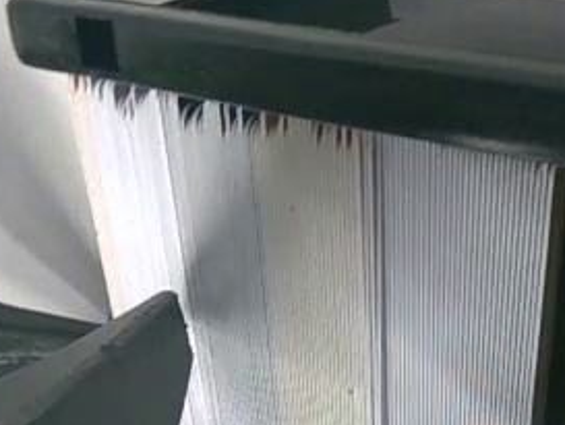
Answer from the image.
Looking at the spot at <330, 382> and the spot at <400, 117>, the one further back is the spot at <330, 382>.
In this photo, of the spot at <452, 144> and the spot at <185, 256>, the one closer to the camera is the spot at <452, 144>.
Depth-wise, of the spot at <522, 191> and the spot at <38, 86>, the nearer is the spot at <522, 191>.
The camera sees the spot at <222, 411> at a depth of 164mm.
